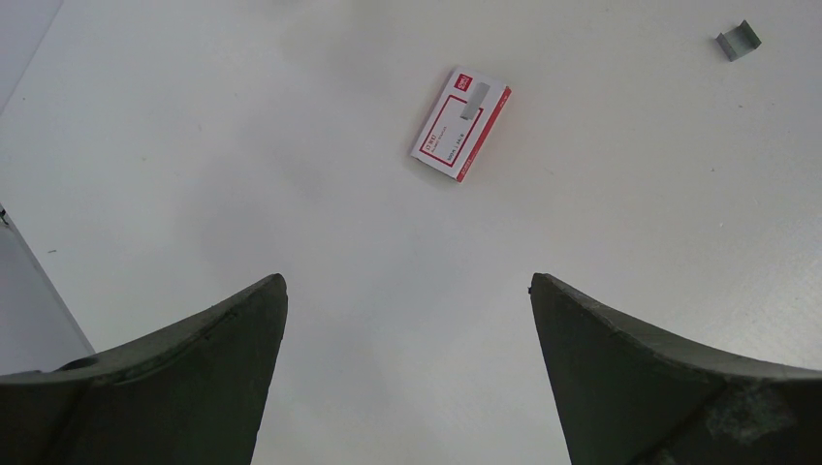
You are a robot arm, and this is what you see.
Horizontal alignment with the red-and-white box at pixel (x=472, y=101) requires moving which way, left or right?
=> right
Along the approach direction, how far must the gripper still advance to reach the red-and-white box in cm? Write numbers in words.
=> sixteen centimetres
